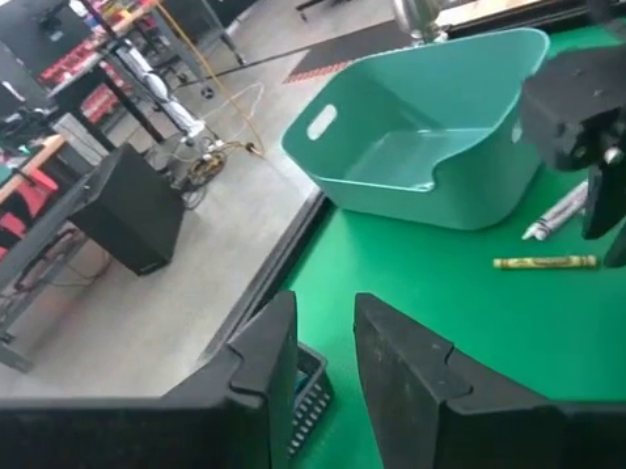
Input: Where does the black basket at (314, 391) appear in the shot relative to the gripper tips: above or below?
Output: below
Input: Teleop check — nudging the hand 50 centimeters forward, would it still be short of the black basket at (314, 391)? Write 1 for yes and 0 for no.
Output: 0
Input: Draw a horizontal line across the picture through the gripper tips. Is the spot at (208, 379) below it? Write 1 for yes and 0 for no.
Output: 1
